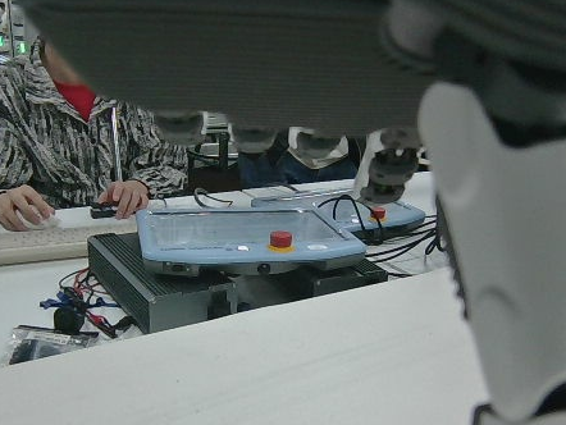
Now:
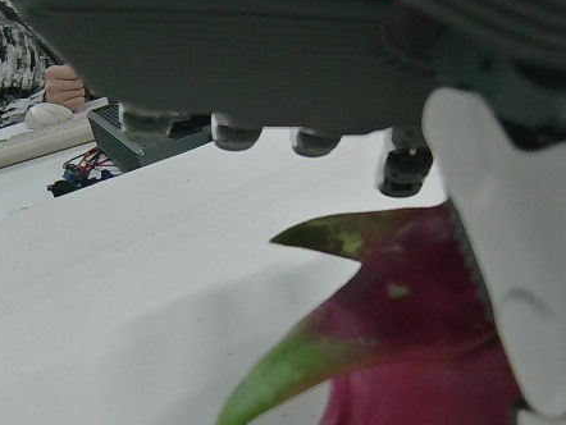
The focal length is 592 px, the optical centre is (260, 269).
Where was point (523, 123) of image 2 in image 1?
on the gripper
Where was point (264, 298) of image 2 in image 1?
out of view
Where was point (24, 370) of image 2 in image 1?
out of view
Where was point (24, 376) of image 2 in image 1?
out of view
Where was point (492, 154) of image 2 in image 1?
moved
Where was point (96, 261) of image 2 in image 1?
out of view
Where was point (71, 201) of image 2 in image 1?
[107, 355]
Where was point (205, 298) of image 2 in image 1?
out of view
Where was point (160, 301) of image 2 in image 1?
out of view
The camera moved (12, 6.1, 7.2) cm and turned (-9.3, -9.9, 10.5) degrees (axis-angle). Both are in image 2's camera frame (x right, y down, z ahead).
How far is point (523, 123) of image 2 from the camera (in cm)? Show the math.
Match in image 1: it moves with the camera, so can't triangulate
Estimated depth ≈ 7.3 cm
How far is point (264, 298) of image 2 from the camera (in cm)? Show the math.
Match in image 1: out of view, so can't triangulate
Estimated depth ≈ 31.6 cm
